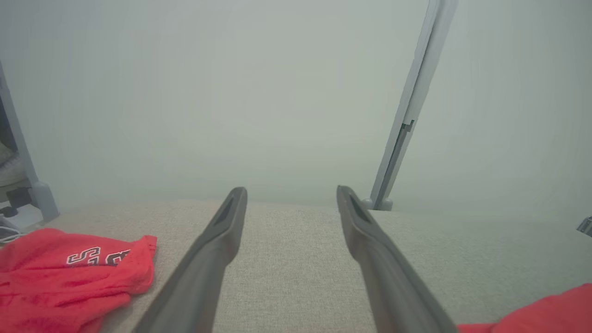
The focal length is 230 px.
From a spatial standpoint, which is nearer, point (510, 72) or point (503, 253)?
point (503, 253)

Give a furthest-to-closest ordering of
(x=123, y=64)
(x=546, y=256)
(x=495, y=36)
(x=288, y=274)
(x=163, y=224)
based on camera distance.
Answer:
(x=495, y=36) > (x=123, y=64) > (x=546, y=256) > (x=163, y=224) > (x=288, y=274)

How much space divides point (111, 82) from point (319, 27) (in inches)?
19.45

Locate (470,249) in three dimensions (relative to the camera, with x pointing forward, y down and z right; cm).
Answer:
(34.3, 11.3, 26.8)

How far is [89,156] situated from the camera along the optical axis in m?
0.568

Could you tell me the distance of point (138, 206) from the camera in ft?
1.189

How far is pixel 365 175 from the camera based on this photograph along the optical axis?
0.701m

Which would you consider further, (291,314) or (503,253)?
(503,253)

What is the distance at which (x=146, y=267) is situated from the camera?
0.709 ft

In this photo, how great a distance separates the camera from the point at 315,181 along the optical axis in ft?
2.252

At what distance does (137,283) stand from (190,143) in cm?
44.7

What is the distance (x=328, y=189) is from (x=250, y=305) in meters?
0.513

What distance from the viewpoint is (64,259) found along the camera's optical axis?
0.186 meters

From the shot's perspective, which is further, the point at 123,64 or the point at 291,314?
the point at 123,64

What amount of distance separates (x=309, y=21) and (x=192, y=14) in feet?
0.832

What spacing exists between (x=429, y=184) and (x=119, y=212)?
32.31 inches

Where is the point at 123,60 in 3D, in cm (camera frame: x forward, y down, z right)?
(48.7, -26.0, -38.6)

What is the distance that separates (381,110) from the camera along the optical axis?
61.6 centimetres

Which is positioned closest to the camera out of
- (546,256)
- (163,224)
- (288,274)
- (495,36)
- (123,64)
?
(288,274)

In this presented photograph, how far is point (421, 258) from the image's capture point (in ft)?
1.015

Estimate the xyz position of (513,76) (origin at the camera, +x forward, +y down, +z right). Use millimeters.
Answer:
(608, -283, 606)

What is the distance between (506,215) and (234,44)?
1085 mm

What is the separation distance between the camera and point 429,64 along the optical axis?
1.918ft
